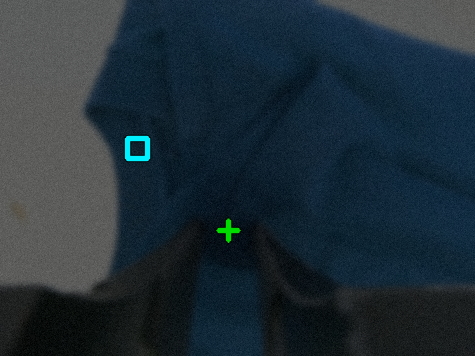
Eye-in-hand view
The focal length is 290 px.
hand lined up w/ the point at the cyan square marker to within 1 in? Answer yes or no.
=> no
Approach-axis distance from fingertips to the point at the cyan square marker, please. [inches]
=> around 0.9 in
